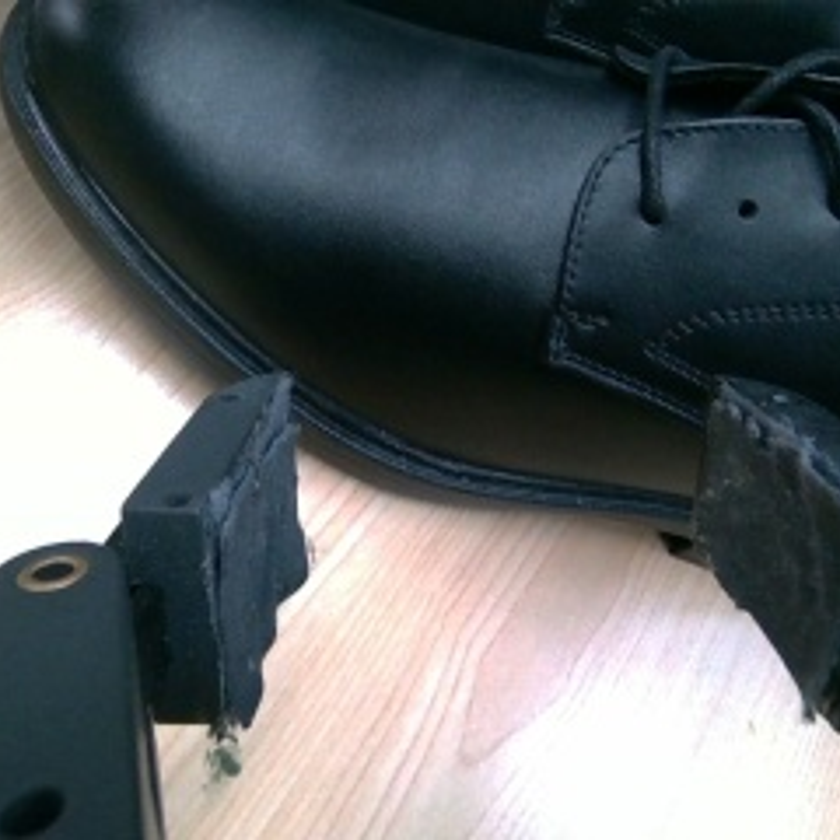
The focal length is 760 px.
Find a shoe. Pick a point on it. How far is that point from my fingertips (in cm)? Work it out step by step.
Where the fingertips would meet: pixel (488, 470), depth ≈ 11.4 cm
Shoe: pixel (390, 197), depth ≈ 15.5 cm
Forward = object depth - fingertip depth = 15.5 - 11.4 = 4.1 cm
Right of the fingertips ≈ -1.6 cm
Down from the fingertips ≈ -5.3 cm
Straight-line distance = sqrt(forward^2 + right^2 + down^2) = sqrt(4.1^2 + (-1.6)^2 + (-5.3)^2) = 6.9 cm
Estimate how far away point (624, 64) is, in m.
0.159
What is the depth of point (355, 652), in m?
0.173
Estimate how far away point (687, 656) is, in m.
0.206
